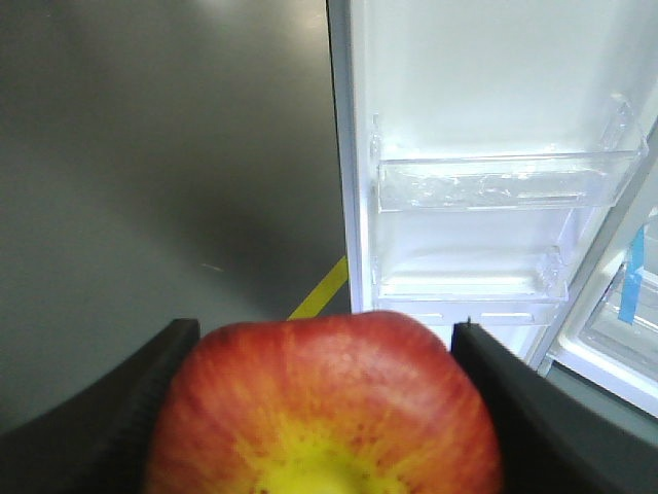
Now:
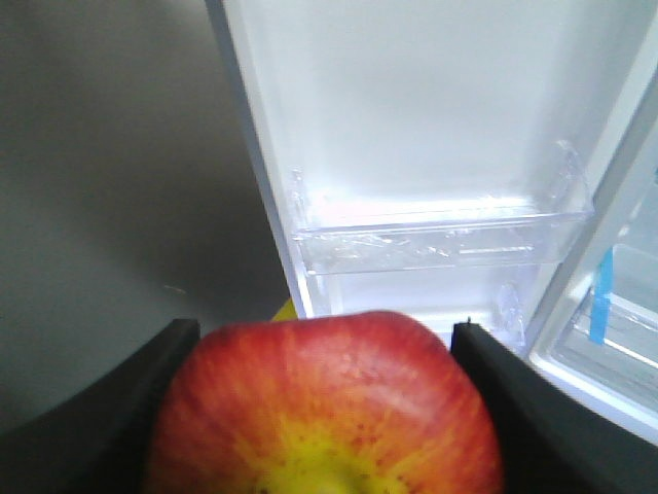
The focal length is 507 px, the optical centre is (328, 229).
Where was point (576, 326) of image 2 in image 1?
[607, 303]
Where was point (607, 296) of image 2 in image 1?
[638, 272]
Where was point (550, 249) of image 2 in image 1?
[603, 192]
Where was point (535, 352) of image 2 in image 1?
[563, 333]
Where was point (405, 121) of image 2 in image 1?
[479, 69]
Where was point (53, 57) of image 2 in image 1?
[97, 53]
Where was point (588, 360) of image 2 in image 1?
[615, 342]
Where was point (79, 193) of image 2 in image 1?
[121, 178]
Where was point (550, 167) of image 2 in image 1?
[604, 121]
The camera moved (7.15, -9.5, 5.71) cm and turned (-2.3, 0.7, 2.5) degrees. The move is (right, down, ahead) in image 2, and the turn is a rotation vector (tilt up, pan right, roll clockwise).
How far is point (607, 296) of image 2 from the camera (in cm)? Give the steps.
Same point in image 1: (638, 272)
Lens distortion: small
With the camera's turn undone = (638, 272) rotated by (2.3, -0.7, -2.5) degrees = (630, 238)
Parallax in y = 238 - 296 = -58 px
Pixels from centre = 238 - 229 = 9 px
Depth = (focal length * move down - pixels from centre * move ahead) / parallax = (507 * (-9.5) - 9 * 5.71) / (-58) = (-4816.5 - 51.39) / (-58) = -4867.89 / (-58) = 83.9 cm
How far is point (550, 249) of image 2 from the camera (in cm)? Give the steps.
Same point in image 1: (603, 192)
Lens distortion: small
With the camera's turn undone = (603, 192) rotated by (2.3, -0.7, -2.5) degrees = (594, 160)
Parallax in y = 160 - 249 = -89 px
Pixels from centre = 160 - 229 = -69 px
Depth = (focal length * move down - pixels from centre * move ahead) / parallax = (507 * (-9.5) - (-69) * 5.71) / (-89) = (-4816.5 - (-393.99)) / (-89) = -4422.51 / (-89) = 49.7 cm
